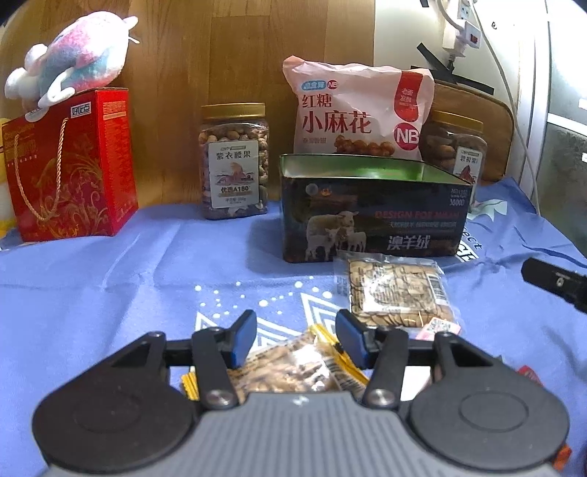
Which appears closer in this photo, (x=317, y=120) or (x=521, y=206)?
(x=317, y=120)

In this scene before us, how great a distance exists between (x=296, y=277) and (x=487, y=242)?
280 mm

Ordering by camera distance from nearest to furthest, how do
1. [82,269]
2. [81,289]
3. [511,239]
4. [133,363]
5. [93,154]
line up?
[133,363]
[81,289]
[82,269]
[93,154]
[511,239]

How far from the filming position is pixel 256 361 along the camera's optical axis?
14.5 centimetres

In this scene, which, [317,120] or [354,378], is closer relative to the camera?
[354,378]

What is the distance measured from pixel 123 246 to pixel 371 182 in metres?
0.276

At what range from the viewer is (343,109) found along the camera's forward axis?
0.341 m

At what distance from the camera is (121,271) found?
225 mm

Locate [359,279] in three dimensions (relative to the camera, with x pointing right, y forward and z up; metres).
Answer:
(0.049, 0.219, -0.023)

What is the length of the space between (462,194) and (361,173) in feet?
0.471

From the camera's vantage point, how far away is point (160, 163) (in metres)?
0.391

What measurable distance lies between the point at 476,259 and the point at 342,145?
23.3 cm

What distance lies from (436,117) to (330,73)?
0.625ft

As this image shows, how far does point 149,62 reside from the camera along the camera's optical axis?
0.302 m

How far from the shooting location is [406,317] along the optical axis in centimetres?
18.7

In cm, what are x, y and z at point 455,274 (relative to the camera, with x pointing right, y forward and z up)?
(15.7, 24.4, -2.3)

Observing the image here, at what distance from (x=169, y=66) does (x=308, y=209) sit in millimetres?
335

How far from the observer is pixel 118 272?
22.4 cm

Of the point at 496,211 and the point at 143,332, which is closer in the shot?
the point at 143,332

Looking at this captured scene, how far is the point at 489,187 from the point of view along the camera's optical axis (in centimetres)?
49.7

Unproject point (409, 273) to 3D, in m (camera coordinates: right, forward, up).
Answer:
(0.095, 0.224, -0.019)

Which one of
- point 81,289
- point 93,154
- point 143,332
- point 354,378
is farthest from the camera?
point 93,154

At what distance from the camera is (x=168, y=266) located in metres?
0.239
